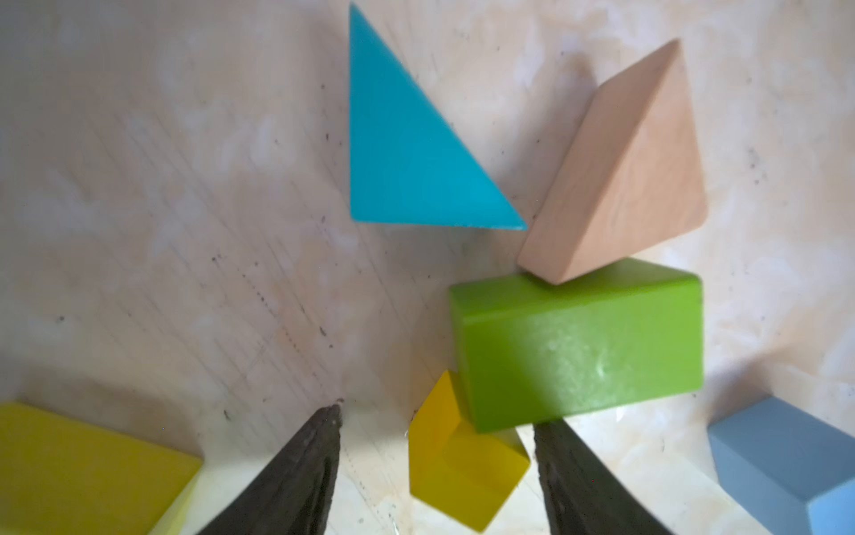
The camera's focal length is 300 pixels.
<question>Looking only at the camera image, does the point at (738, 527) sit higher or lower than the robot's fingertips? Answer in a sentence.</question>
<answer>The point at (738, 527) is lower in the camera image.</answer>
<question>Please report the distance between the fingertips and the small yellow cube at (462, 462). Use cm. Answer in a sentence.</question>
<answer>Measured from the fingertips, the small yellow cube at (462, 462) is 2 centimetres away.</answer>
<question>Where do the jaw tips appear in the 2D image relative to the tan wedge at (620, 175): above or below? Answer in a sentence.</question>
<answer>The jaw tips appear below the tan wedge at (620, 175) in the 2D image.</answer>
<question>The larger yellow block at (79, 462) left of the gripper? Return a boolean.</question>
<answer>true</answer>
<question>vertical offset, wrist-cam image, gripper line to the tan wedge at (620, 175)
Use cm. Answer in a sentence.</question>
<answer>In the eye-in-hand camera, the up/down gap between the gripper's aim and the tan wedge at (620, 175) is 7 centimetres up.</answer>
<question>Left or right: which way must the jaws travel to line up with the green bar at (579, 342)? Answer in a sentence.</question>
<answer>The green bar at (579, 342) is positioned to the gripper's right.</answer>
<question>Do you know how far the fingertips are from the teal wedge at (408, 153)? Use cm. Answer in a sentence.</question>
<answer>The gap between the jaw tips and the teal wedge at (408, 153) is about 8 centimetres.</answer>
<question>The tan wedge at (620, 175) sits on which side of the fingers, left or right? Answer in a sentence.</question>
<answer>Relative to the gripper, the tan wedge at (620, 175) is on the right.</answer>
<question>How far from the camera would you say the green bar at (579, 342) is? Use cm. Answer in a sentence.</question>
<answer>The z-distance from the camera to the green bar at (579, 342) is 7 centimetres.</answer>
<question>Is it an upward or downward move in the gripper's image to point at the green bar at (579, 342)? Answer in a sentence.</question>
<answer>In the gripper's camera frame, the direction toward the green bar at (579, 342) is up.</answer>
